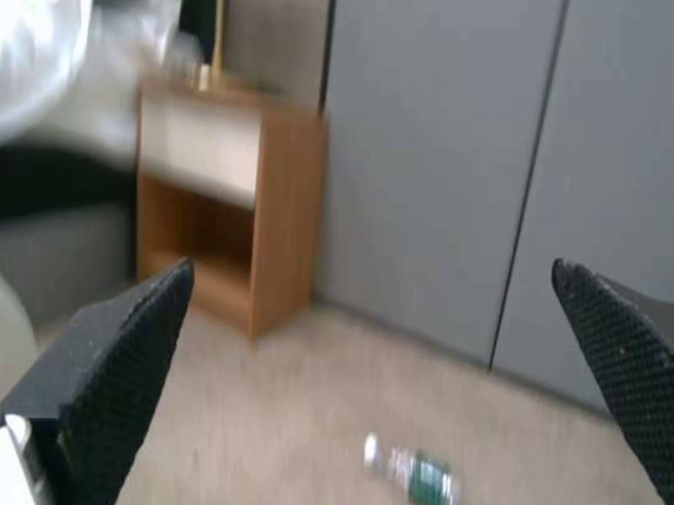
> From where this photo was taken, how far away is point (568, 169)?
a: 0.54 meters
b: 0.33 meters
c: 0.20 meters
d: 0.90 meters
d
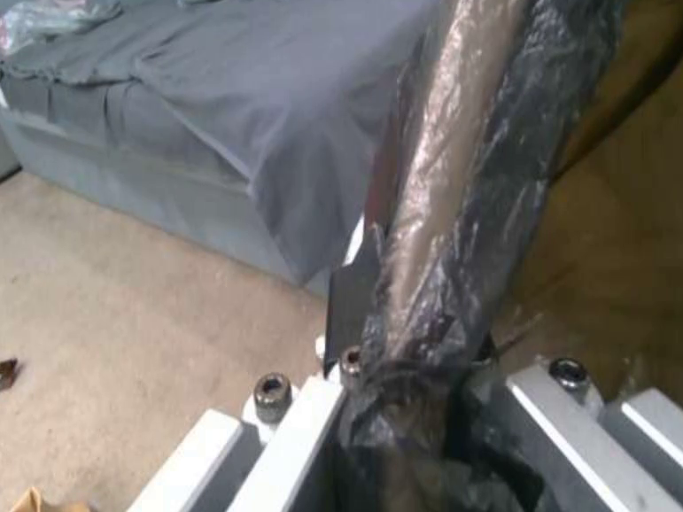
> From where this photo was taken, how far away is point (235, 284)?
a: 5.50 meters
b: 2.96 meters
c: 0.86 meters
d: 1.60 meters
c
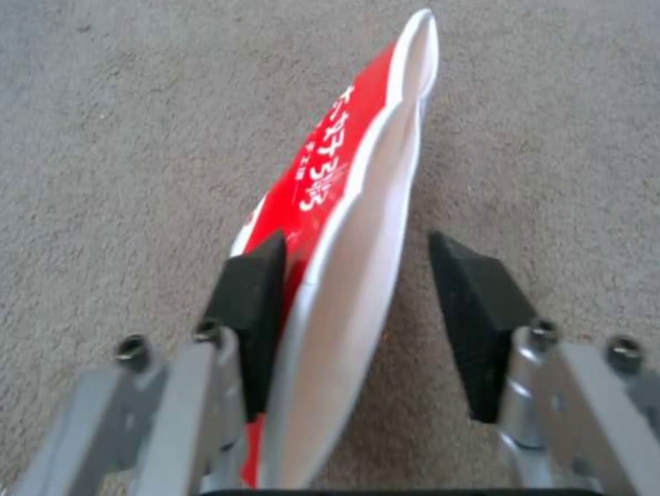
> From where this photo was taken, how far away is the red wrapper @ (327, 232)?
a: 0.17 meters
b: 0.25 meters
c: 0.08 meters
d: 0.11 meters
d
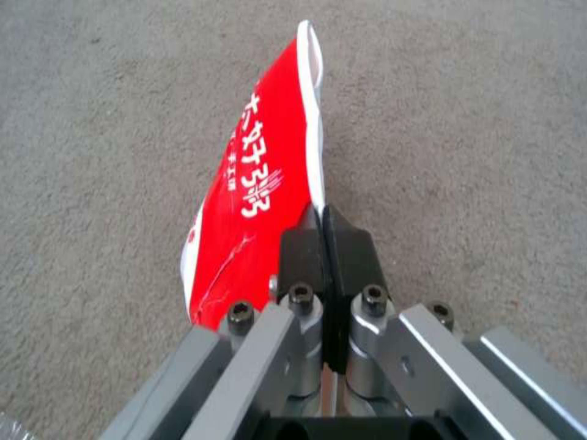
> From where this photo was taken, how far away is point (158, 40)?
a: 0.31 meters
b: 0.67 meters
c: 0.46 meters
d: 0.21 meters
a
